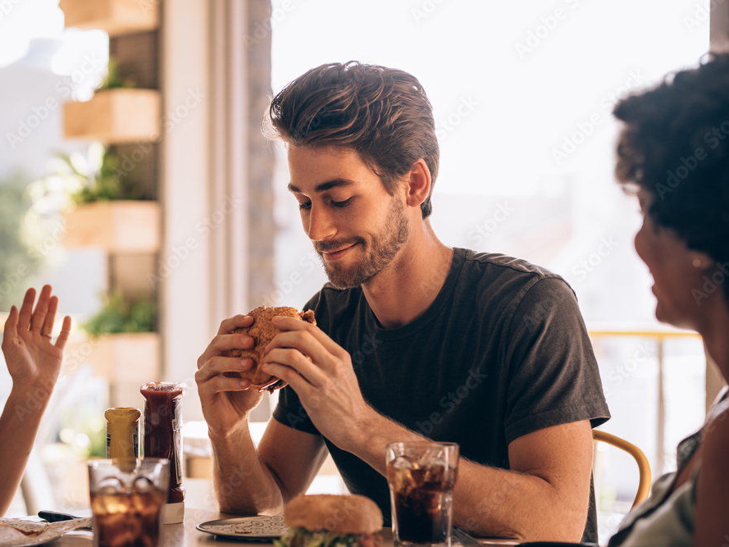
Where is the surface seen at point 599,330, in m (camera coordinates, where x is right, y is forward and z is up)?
(1.16, 3.68, -0.28)

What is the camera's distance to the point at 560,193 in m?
3.40

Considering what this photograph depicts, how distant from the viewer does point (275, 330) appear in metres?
1.35

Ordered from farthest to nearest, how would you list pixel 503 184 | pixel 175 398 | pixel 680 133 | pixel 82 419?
1. pixel 82 419
2. pixel 503 184
3. pixel 175 398
4. pixel 680 133

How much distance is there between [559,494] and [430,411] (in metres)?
0.38

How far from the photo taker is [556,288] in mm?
1532

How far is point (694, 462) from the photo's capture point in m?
0.85

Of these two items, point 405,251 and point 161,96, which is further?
point 161,96

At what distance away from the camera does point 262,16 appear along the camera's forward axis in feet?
12.4

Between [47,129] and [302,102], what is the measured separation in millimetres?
3325

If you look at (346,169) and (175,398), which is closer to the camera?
(175,398)

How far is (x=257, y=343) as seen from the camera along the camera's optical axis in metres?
1.36

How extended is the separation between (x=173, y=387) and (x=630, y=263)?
8.54 feet

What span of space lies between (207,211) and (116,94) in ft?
2.35

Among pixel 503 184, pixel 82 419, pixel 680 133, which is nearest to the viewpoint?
pixel 680 133

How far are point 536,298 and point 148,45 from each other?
2975 millimetres

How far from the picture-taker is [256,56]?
3.80m

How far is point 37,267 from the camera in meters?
4.89

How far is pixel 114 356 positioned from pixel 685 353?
9.12ft

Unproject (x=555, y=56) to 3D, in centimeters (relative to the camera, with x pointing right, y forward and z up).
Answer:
(81, 317, 92)

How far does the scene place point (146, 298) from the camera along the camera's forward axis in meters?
3.83

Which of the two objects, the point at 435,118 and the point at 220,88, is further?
the point at 220,88

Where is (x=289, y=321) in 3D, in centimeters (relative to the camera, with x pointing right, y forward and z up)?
(-13, 128, -8)
